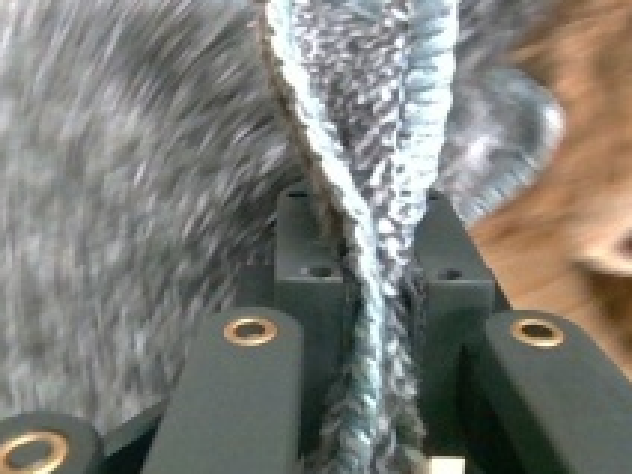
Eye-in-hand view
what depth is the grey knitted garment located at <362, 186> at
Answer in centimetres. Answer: 9.6
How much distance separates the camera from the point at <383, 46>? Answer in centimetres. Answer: 10.5
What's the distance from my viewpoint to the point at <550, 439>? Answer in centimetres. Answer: 6.0
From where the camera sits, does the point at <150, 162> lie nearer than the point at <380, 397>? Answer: No
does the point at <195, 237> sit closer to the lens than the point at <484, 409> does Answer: No
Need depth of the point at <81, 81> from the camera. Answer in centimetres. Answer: 16.5
